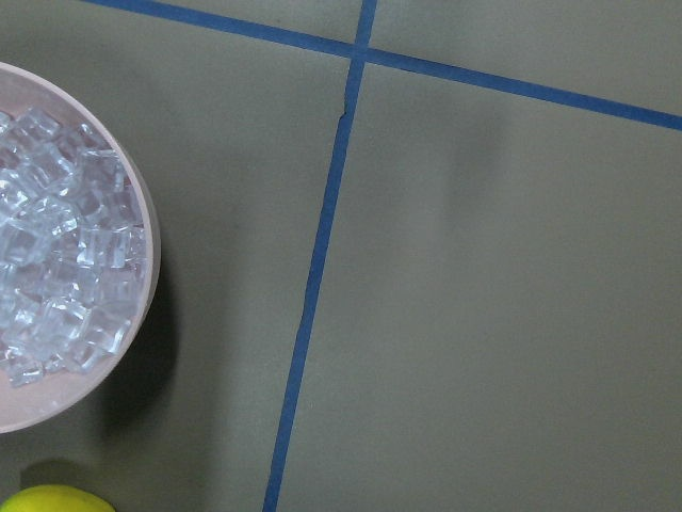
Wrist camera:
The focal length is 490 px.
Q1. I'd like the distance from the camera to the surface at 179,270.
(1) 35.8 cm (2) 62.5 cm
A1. 1

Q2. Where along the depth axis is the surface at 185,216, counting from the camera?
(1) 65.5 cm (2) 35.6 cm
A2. 2

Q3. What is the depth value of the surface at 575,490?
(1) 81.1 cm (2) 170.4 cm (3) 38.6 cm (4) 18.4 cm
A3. 3

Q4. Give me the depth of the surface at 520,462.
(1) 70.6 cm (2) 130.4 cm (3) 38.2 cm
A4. 3

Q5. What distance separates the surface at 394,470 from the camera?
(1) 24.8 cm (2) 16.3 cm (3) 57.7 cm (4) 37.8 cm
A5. 4

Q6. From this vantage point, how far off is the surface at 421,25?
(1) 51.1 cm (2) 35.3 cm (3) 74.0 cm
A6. 2

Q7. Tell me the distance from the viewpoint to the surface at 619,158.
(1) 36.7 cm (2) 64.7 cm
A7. 1

